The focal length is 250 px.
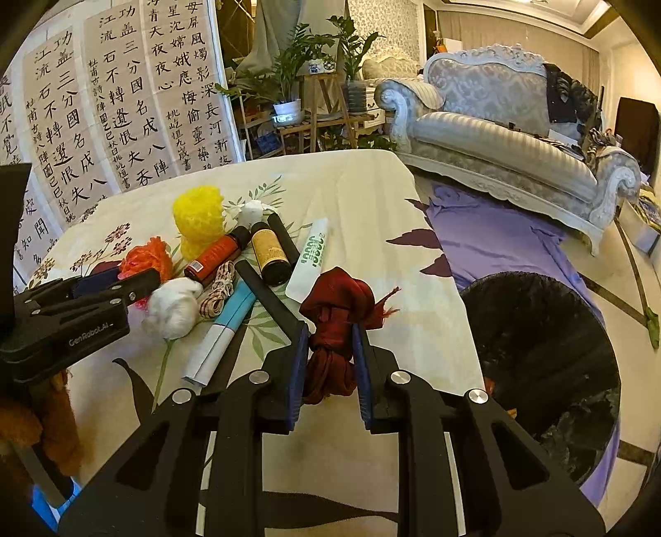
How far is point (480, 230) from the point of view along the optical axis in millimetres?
1185

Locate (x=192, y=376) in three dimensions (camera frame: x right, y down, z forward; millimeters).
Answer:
(-85, 68, 130)

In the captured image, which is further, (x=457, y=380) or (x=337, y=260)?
(x=337, y=260)

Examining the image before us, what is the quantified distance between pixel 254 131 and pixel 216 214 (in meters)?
1.460

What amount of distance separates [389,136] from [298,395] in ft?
6.041

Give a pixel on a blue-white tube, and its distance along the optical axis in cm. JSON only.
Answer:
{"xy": [223, 330], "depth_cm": 15.7}

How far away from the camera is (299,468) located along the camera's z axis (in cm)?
9.9

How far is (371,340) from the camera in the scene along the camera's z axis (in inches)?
6.00

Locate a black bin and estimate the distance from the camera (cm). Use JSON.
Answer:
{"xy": [541, 343], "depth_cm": 25.8}

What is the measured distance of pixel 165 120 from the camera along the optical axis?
77.8 centimetres

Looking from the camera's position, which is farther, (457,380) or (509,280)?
(509,280)

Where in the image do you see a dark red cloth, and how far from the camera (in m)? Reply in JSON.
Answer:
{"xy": [337, 313], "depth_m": 0.119}

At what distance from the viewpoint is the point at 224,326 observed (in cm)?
16.0

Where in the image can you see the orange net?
(147, 257)

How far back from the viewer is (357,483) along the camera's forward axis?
0.299ft

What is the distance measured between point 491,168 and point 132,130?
73.59 inches

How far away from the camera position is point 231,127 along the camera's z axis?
1045mm

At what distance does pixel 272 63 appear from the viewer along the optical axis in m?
1.069

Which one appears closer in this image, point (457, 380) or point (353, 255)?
point (457, 380)

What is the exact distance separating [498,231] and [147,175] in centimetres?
174.3

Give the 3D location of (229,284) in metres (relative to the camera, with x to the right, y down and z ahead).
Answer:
(-0.079, 0.014, 0.186)
